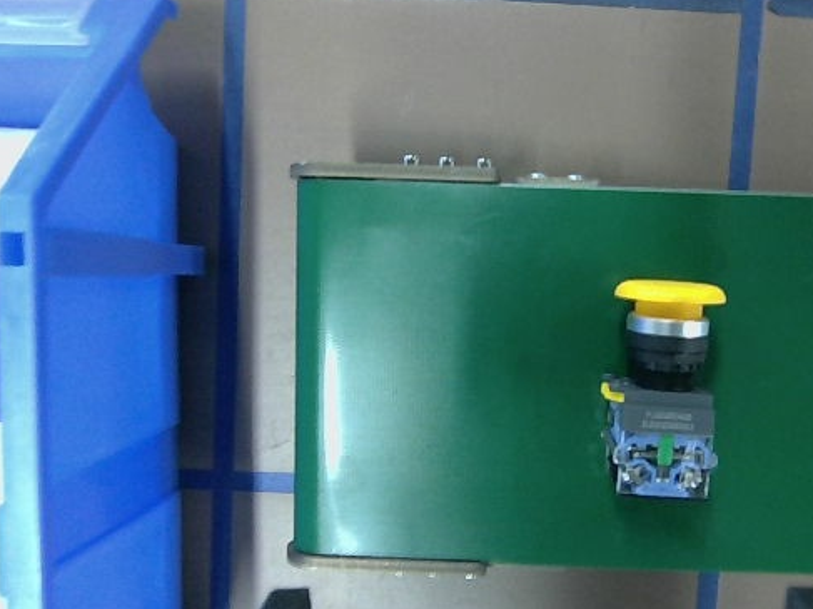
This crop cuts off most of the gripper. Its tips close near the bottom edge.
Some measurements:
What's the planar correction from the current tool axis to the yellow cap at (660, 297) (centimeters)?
To line the gripper up with the yellow cap at (660, 297) in its own frame, it should move 4.9 cm to the right and 5.2 cm up.
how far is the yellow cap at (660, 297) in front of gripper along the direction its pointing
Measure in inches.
Along where the gripper points, the separation between its tips and the yellow cap at (660, 297) is 5.6 in.
